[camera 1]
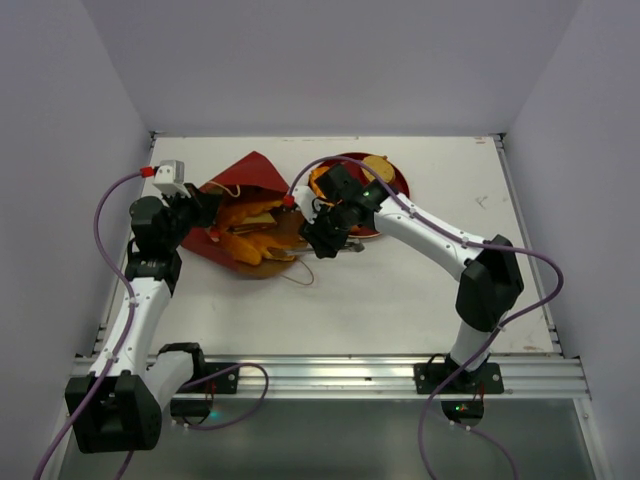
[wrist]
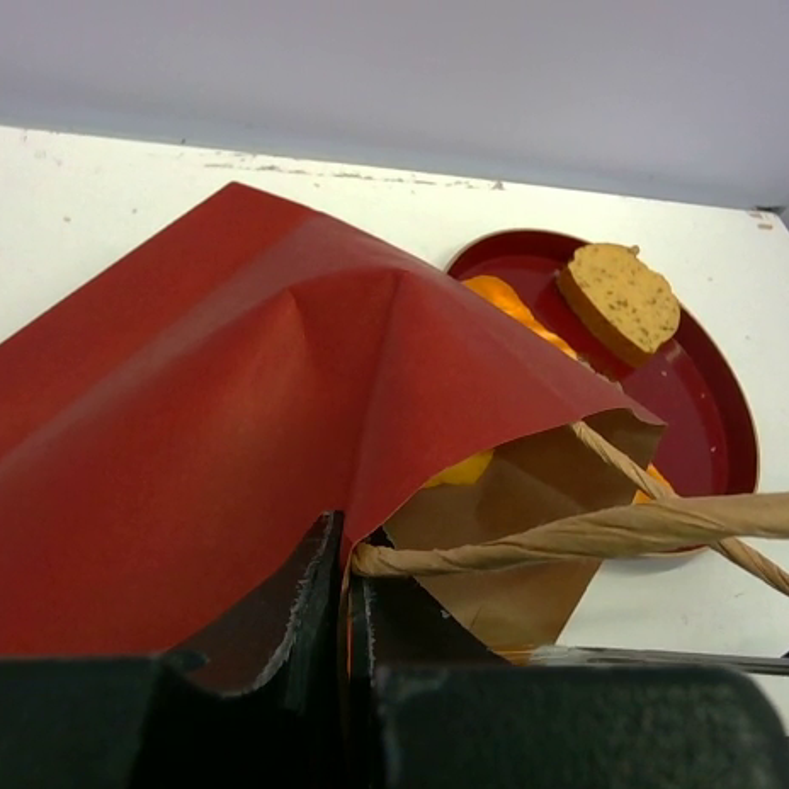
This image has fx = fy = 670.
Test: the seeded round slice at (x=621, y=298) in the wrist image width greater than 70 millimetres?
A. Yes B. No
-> A
